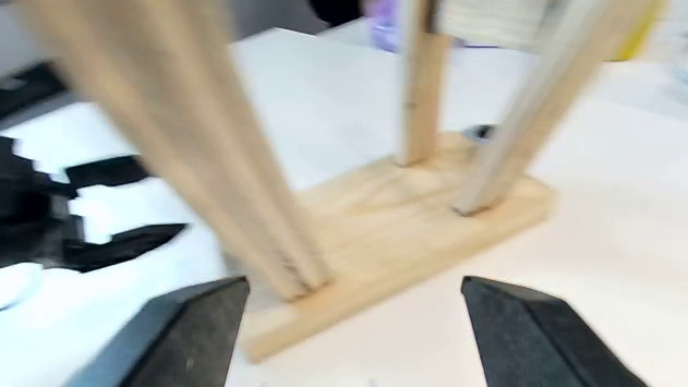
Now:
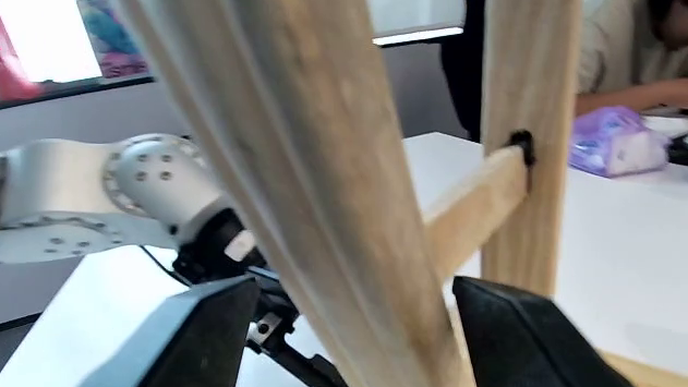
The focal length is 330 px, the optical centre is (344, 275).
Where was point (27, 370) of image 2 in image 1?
out of view
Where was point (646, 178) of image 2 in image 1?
hidden
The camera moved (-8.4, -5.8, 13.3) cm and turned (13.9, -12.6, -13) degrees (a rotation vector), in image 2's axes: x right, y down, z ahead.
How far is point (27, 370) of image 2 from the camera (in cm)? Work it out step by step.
Same point in image 1: out of view, so can't triangulate
Depth by eye ≈ 27.1 cm
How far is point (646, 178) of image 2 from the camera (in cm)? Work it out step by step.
Same point in image 1: hidden, so can't triangulate
Depth by eye ≈ 44.7 cm
